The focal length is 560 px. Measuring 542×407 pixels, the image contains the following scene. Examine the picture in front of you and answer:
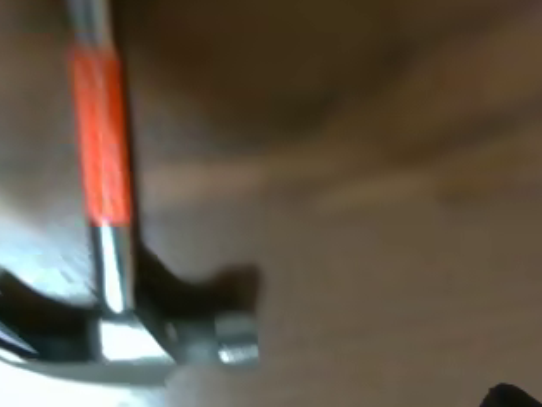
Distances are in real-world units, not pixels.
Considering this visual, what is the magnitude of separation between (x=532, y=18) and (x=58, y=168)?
0.111 meters

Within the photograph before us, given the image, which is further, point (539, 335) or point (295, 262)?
point (539, 335)

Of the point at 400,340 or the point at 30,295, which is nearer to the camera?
the point at 30,295

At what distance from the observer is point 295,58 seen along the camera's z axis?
129mm

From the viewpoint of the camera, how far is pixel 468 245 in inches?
6.07

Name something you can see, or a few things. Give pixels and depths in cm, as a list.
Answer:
- hammer [106,251]: 12.1 cm

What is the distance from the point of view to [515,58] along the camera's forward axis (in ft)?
0.465

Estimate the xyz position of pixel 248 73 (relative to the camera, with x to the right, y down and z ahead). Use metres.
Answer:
(-0.006, -0.029, 0.128)

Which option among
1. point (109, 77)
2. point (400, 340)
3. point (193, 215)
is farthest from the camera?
point (400, 340)

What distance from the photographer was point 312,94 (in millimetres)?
132

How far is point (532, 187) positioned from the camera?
153mm

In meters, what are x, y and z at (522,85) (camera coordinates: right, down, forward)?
(0.056, -0.027, 0.144)

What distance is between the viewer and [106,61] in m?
0.113

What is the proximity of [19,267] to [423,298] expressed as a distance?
0.340 feet

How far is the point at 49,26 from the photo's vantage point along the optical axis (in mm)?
114

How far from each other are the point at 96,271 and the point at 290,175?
0.051 metres

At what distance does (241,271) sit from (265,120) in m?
0.038

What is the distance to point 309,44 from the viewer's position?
12.9 cm
